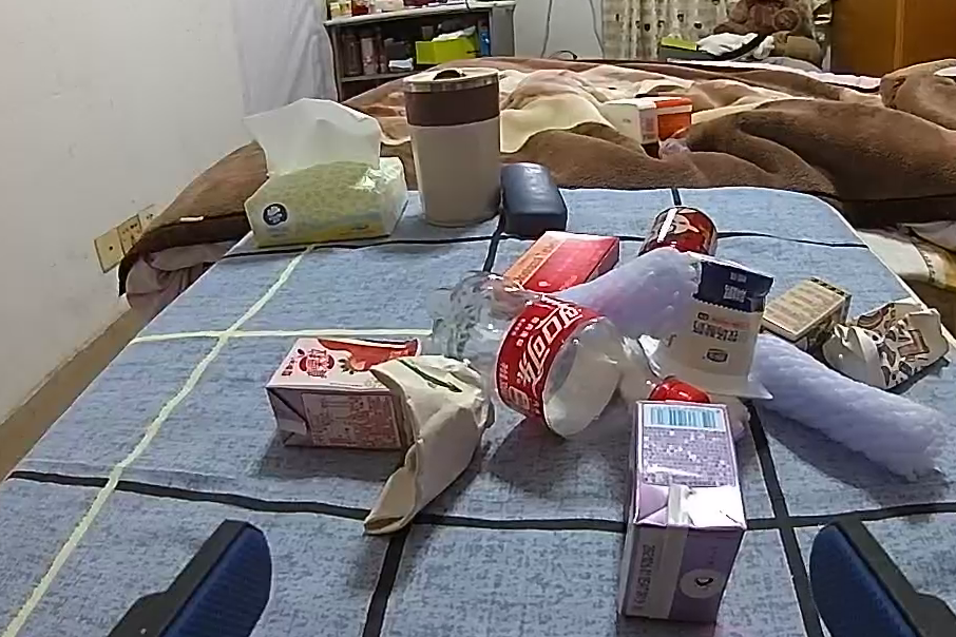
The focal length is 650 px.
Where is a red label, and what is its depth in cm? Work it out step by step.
Position in the image: (538, 332)
Endpoints: (507, 404), (564, 302)
Span in pixels = √((564 − 507)² + (404 − 302)²) = 117 px
Actual span ≈ 5.4 cm
Distance = focal length × actual span / span in pixels = 650 × 5.4 / 117 = 30.0 cm
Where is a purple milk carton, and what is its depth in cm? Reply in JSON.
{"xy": [685, 533], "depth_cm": 19.2}
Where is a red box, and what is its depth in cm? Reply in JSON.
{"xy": [327, 400], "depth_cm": 29.5}
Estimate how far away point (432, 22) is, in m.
2.462
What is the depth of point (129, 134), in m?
1.368
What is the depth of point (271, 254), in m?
0.540
